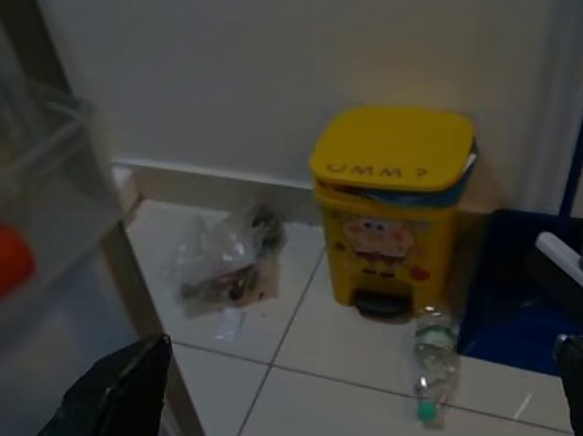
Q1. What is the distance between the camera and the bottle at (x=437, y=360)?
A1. about 100.7 cm

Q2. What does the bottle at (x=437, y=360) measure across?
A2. about 6.6 cm

